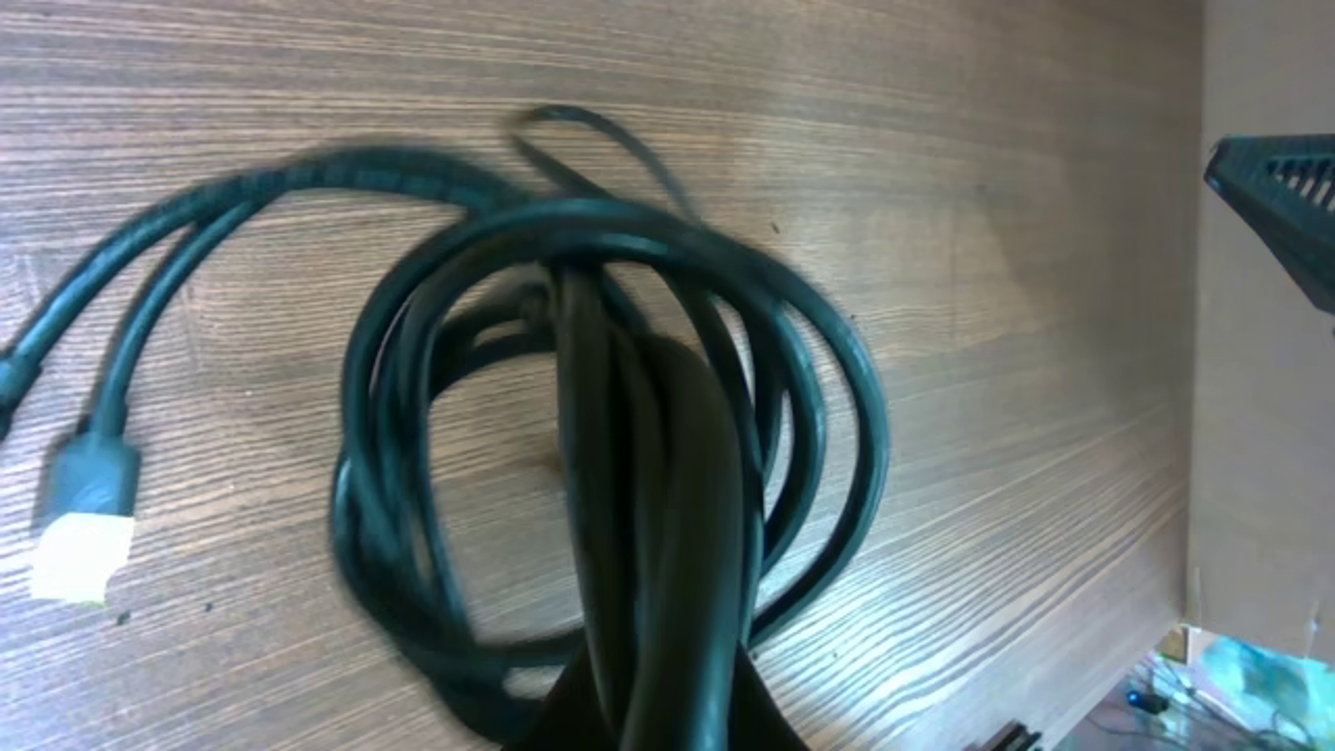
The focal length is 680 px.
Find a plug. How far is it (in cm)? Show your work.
Location: (80, 553)
Opposite edges: (71, 600), (104, 437)
Size in the image = √((104 − 71)² + (600 − 437)²) = 166 px
True size ≈ 5.2 cm
Depth = focal length × true size ÷ size in the image = 680 × 5.2 ÷ 166 = 21.3 cm
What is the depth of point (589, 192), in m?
0.304
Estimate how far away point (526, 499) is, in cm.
29.8
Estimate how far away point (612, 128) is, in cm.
30.9
